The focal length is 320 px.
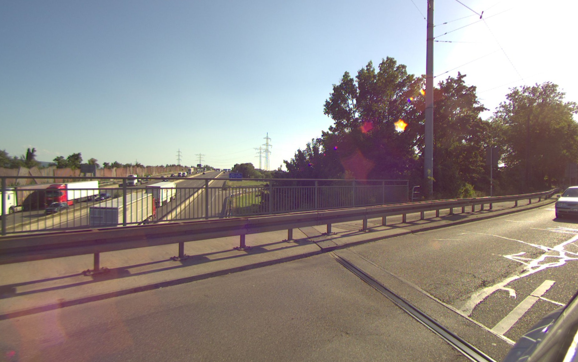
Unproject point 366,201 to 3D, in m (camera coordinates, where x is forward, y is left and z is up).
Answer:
(16.62, -4.06, -1.03)

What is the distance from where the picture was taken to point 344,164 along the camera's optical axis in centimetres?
2109

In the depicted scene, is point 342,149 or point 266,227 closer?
point 266,227

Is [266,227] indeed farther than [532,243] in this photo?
No

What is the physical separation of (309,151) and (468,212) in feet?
38.4

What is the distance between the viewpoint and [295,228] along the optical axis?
22.9 ft

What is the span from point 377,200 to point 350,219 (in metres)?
8.10

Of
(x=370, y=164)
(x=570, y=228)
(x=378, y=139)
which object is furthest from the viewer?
(x=378, y=139)

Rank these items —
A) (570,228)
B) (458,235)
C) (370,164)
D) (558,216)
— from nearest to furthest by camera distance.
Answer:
(458,235), (570,228), (558,216), (370,164)

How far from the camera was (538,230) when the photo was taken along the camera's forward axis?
1038 cm

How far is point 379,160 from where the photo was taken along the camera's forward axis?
21741 mm

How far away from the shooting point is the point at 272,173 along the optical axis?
69.5 feet

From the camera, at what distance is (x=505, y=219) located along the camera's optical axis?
1345cm

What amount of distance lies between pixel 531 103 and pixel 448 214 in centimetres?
5089

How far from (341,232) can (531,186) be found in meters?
52.2

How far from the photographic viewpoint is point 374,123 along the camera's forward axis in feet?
85.0

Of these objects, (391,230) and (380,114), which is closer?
(391,230)

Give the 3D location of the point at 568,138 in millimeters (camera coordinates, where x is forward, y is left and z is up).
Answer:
(59803, -51479, 7427)

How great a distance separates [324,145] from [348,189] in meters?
6.23

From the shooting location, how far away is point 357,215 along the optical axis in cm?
858

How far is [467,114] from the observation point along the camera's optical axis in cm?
2872

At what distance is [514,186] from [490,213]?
87.8ft

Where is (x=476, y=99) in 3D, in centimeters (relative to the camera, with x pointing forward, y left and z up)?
(2786, -1626, 677)
